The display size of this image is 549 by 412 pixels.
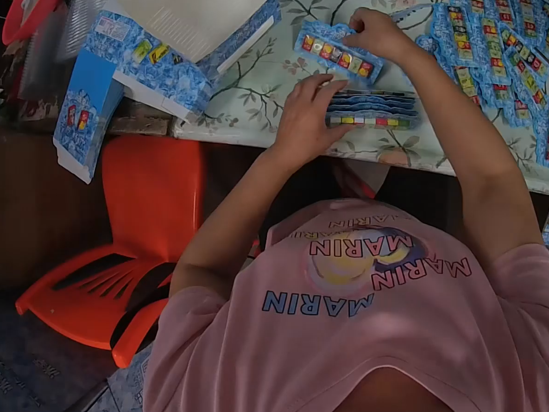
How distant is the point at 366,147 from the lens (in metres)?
0.421

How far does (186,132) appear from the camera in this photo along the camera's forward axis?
1.561 feet

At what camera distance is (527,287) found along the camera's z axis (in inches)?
6.15

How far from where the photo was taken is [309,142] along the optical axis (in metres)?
0.362

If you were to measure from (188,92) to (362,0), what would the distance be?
338 millimetres

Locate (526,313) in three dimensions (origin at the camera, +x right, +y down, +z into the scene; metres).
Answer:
(0.181, 0.085, 0.139)

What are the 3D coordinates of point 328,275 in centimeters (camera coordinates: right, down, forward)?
(4.7, 6.2, 24.7)

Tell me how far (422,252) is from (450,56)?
344 millimetres

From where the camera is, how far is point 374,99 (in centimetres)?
35.3

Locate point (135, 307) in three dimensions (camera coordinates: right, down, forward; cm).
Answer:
(-27.3, 19.1, 47.8)

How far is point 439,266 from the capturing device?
213 mm

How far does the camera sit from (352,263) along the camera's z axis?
0.841 ft

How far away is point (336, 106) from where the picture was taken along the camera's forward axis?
0.367m

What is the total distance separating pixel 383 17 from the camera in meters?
0.312

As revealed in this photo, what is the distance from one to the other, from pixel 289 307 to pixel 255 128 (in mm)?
317

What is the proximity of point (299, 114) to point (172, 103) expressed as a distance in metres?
0.218

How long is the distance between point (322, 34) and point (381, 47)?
0.119m
